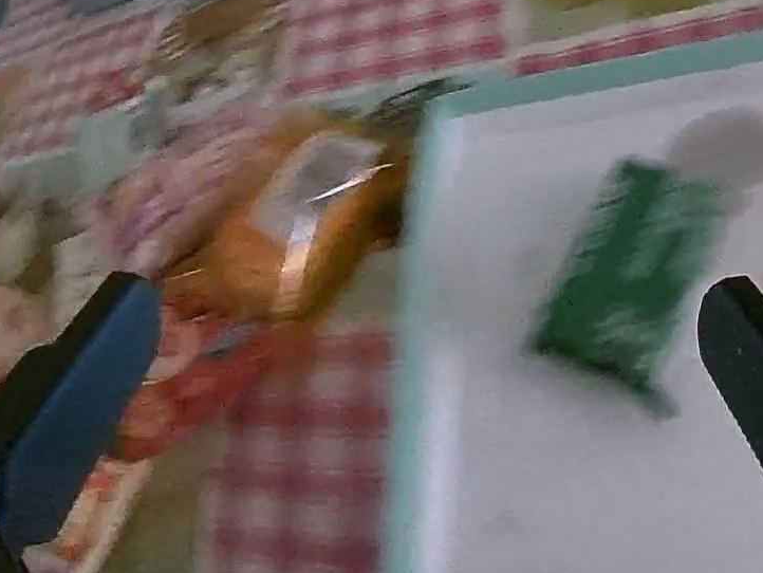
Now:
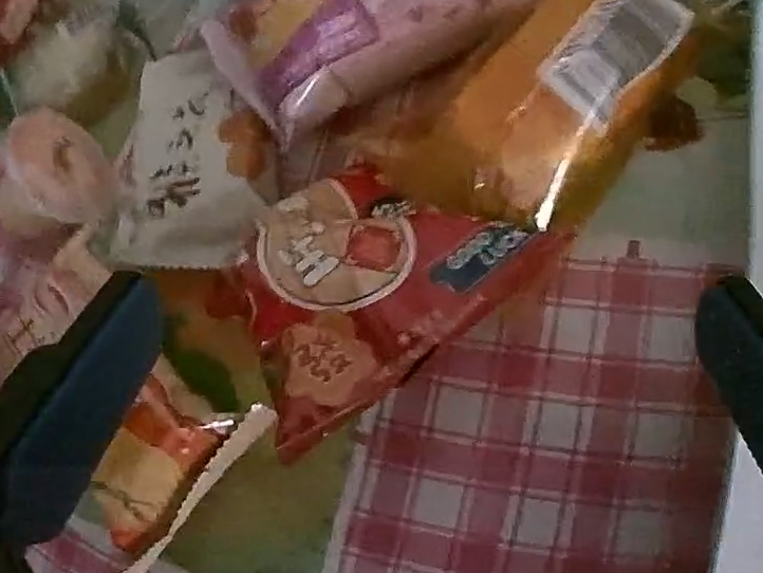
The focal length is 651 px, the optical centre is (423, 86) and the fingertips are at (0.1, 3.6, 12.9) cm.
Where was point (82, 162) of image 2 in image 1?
[30, 319]
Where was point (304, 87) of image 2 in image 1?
[139, 249]
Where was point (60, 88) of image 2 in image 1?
[10, 269]
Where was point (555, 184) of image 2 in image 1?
[280, 290]
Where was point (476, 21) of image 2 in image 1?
[237, 184]
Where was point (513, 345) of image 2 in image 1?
[295, 398]
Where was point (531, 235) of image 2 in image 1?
[255, 325]
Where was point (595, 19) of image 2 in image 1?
[285, 175]
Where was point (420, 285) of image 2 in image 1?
[189, 363]
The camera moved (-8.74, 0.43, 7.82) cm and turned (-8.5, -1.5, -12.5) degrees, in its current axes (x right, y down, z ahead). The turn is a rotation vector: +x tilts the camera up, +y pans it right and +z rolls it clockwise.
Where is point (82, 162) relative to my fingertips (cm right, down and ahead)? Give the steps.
Match in image 1: (30, 319)
Lens distortion: too large to triangulate
Depth by eye: about 21.6 cm
Right of the camera: about -12.6 cm
Down from the camera: about 2.8 cm
Offset = (right, down, depth) - fingertips = (-12.6, 2.8, 21.6) - (0.1, 3.6, 12.9) = (-12.7, -0.8, 8.7) cm
Would the fingertips close on that exact spot? no
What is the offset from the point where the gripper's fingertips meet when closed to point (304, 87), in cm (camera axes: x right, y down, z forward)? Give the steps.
Match in image 1: (139, 249)
Lens distortion: too large to triangulate
Depth by eye: about 18.7 cm
Right of the camera = (x - centre x) * depth / focal length = (304 - 423) * 18.7 / 651 = -3.4 cm
Down from the camera = (y - centre y) * depth / focal length = (87 - 86) * 18.7 / 651 = 0.0 cm
Offset = (right, down, depth) - fingertips = (-3.4, 0.0, 18.7) - (0.1, 3.6, 12.9) = (-3.5, -3.6, 5.8) cm
Would the fingertips close on that exact spot? no
